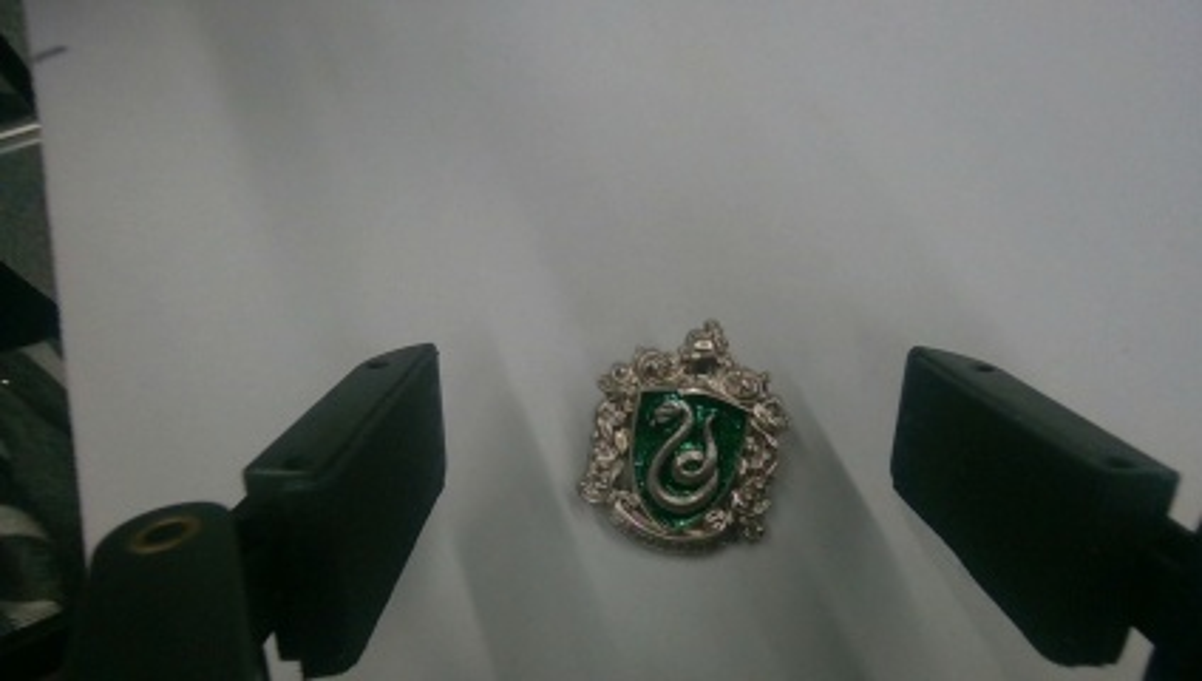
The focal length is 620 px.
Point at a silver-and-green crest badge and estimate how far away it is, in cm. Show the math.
Location: (690, 415)
Opposite edges: (665, 549), (709, 320)
Span in the image = √((709 − 665)² + (549 − 320)²) = 233 px
Real span ≈ 4.1 cm
Depth = focal length × real span ÷ span in the image = 620 × 4.1 ÷ 233 = 10.9 cm
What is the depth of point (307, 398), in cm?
12.2
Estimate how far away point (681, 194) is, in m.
0.139
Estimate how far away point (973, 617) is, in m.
0.105
